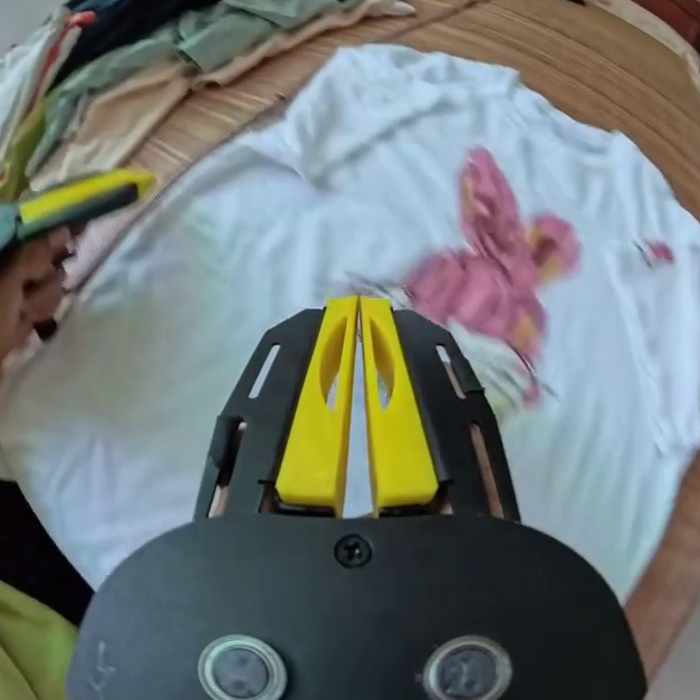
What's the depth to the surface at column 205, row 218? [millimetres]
Maybe 247 mm.

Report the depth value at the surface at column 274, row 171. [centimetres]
Around 25.6 cm.

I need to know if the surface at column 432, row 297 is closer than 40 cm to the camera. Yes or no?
yes

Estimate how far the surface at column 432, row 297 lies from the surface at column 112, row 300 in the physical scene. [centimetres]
27.5 cm or so.

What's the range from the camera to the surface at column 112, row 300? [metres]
Close to 0.228 m.

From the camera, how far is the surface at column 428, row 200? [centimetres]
The depth is 24.7 cm.

